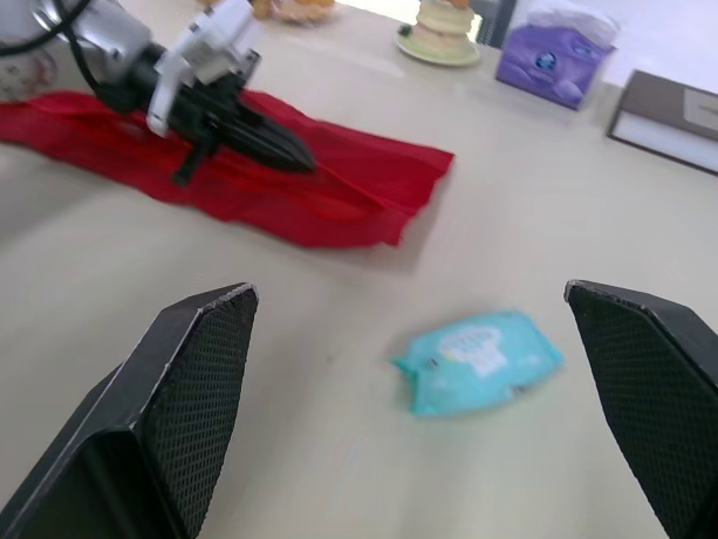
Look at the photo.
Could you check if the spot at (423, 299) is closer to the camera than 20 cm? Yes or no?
No.

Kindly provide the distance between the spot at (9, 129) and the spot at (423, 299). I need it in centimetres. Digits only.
35.8

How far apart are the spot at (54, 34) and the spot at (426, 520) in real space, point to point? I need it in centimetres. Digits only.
34.4

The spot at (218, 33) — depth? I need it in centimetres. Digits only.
26.8

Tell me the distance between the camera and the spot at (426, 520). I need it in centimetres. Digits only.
20.8

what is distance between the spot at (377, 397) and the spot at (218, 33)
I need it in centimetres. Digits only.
23.0

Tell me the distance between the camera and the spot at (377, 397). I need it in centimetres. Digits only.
24.9

